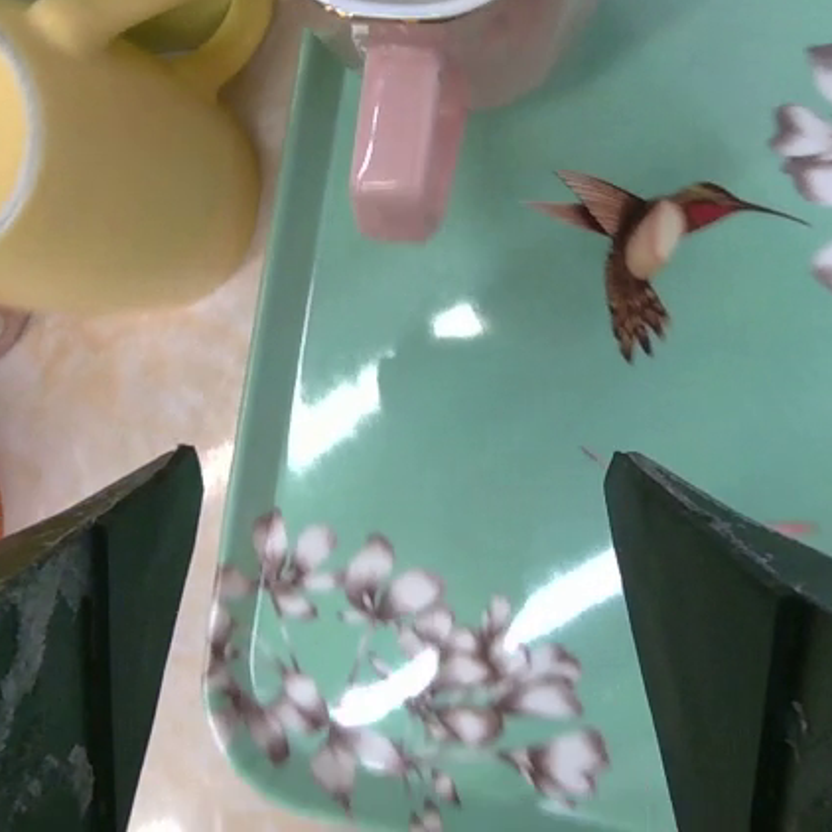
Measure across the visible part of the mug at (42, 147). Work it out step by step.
Real size ≈ 7.4 cm
Opposite edges: (27, 2), (59, 310)
Size in pixels = √((59 − 27)² + (310 − 2)²) = 310 px
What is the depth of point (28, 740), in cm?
8.3
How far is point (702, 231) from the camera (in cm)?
23.7
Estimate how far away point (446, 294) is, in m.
0.248
